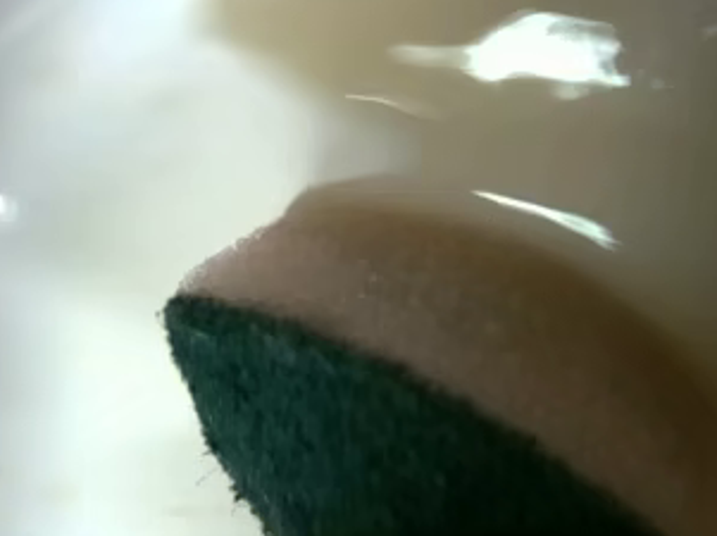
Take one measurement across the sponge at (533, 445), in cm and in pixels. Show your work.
Physical size ~ 4.8 cm
Edge pixels: (268, 534), (701, 389)
Size in pixels = sqrt((701 - 268)**2 + (534 - 389)**2) = 457 px
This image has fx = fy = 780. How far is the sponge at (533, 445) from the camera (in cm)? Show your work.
Depth = focal length * physical size / size in pixels = 780 * 4.8 / 457 = 8.2 cm
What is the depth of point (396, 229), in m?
0.083
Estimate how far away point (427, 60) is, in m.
0.075
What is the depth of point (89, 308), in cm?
10.4
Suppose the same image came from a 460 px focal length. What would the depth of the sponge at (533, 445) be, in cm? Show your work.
Depth = focal length * physical size / size in pixels = 460 * 4.8 / 457 = 4.8 cm
